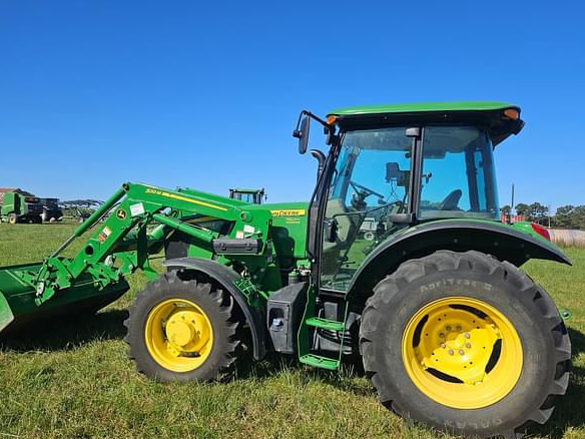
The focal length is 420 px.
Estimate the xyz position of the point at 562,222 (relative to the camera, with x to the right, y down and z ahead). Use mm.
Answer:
(34019, 339, 53539)

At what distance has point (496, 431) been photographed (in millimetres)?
2843

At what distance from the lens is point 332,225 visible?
12.6 feet

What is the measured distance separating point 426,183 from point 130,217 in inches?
118

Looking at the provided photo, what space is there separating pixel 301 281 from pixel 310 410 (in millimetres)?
1330

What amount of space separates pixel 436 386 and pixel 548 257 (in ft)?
4.27

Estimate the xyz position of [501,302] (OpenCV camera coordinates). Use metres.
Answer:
(1.44, 0.57, 2.92)

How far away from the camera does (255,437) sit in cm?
288

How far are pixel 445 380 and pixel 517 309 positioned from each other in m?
0.83

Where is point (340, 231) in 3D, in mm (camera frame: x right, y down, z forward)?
(434, 107, 3837)

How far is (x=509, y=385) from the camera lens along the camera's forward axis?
2925 mm

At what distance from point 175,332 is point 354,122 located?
248 centimetres

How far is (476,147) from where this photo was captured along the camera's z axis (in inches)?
143

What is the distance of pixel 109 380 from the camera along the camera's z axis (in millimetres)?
3679

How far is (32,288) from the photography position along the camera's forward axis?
15.2 feet

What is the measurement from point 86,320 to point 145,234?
183 cm

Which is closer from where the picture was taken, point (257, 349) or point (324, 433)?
point (324, 433)

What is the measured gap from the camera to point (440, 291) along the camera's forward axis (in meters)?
3.02

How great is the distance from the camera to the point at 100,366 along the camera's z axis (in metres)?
3.98

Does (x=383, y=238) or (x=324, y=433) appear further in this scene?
(x=383, y=238)

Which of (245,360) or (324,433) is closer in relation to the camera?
(324,433)
